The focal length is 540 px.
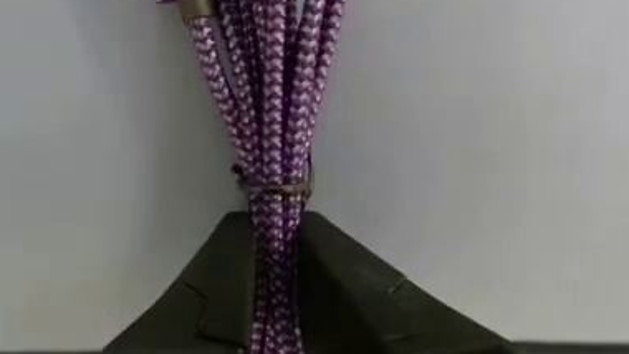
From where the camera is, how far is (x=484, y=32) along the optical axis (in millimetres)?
110

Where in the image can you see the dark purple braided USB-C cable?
[272,55]

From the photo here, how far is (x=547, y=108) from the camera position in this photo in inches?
4.52

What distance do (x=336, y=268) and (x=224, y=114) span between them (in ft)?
0.112

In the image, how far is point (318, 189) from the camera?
111mm

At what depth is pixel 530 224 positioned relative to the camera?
118 mm

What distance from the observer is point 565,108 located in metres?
0.115

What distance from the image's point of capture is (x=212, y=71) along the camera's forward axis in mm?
93

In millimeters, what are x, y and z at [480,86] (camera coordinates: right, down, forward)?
(32, -18, 112)

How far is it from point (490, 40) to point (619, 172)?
0.038 meters

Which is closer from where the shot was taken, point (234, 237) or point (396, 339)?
point (396, 339)

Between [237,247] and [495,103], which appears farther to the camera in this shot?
[495,103]

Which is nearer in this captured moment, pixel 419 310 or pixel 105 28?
pixel 419 310

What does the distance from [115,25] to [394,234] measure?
0.070m

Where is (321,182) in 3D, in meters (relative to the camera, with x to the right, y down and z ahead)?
(0.001, 0.001, 0.110)

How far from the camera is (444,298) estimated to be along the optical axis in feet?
0.389

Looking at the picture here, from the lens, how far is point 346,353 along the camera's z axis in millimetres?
73

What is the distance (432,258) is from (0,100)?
3.69 inches
